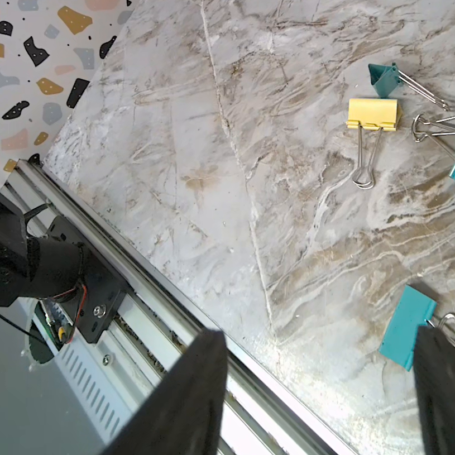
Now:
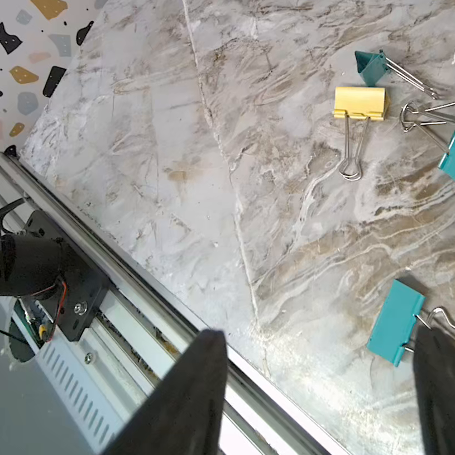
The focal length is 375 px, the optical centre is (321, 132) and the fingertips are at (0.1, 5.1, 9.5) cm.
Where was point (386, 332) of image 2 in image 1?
[398, 337]
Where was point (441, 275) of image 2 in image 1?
[452, 282]
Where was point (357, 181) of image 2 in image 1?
[370, 189]
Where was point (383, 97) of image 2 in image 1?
[395, 109]
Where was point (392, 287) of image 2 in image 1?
[404, 293]
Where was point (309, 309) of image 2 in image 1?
[322, 313]
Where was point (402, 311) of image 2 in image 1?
[413, 316]
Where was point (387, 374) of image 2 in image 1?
[399, 379]
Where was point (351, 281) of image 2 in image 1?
[363, 287]
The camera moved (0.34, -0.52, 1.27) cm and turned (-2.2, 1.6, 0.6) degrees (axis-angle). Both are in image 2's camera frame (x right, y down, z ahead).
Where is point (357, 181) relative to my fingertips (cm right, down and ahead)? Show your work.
In image 1: (370, 189)
Lens distortion: small
Without the rotation = (370, 189) rotated by (2.2, -1.6, -0.6) degrees = (360, 174)
Parallax in y = 174 − 181 = -7 px, too small to triangulate
Depth by eye ≈ 34.1 cm
Right of the camera ≈ 3.3 cm
Down from the camera ≈ 4.1 cm
Offset = (right, down, depth) − fingertips = (3.3, 4.1, 34.1) − (0.1, 5.1, 9.5) = (3.2, -1.0, 24.6) cm
Between the fingers? no
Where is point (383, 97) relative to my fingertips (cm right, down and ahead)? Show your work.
In image 1: (395, 109)
Lens distortion: small
Without the rotation = (395, 109) rotated by (2.2, -1.6, -0.6) degrees = (384, 94)
Parallax in y = 94 − 97 = -3 px, too small to triangulate
Depth by eye ≈ 34.0 cm
Right of the camera ≈ 5.6 cm
Down from the camera ≈ -2.9 cm
Offset = (right, down, depth) − fingertips = (5.6, -2.9, 34.0) − (0.1, 5.1, 9.5) = (5.5, -8.0, 24.5) cm
Between the fingers? no
